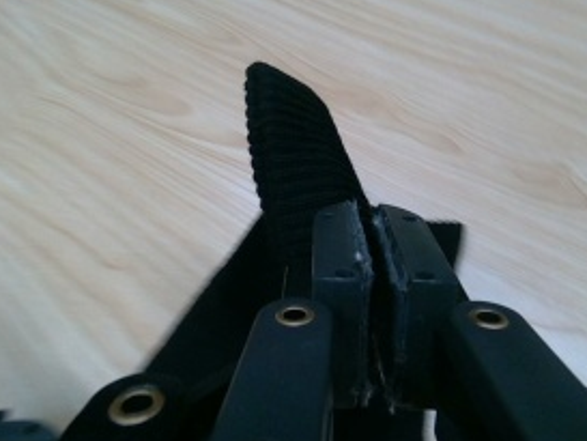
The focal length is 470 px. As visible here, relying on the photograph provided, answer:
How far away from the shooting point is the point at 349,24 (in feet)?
1.003

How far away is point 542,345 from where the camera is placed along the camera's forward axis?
0.062 m

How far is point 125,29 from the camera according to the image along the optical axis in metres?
0.334

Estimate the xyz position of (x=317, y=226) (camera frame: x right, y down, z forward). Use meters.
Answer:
(0.005, 0.001, 0.098)

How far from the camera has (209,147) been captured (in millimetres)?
262

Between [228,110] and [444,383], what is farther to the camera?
[228,110]

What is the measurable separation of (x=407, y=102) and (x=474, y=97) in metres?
0.037

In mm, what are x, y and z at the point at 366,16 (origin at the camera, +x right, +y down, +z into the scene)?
(49, -135, 308)

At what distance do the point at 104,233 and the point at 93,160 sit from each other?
0.171ft

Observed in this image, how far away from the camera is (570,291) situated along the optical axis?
0.189m

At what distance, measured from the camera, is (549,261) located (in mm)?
198

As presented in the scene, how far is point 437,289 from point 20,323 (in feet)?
0.683

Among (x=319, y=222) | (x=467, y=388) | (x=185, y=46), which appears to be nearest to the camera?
(x=467, y=388)

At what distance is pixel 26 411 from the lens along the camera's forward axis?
0.195 m

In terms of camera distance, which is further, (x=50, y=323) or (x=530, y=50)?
(x=530, y=50)

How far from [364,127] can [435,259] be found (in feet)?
0.601

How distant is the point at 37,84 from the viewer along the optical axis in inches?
12.26

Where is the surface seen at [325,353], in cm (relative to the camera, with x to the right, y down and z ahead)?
(0.4, 1.8, 6.3)

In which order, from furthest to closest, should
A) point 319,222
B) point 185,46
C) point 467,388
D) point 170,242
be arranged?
point 185,46 > point 170,242 > point 319,222 > point 467,388

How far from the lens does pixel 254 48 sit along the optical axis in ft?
0.997

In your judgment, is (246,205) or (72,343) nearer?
(72,343)

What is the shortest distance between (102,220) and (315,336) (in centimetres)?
20.4

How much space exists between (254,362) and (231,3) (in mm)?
324
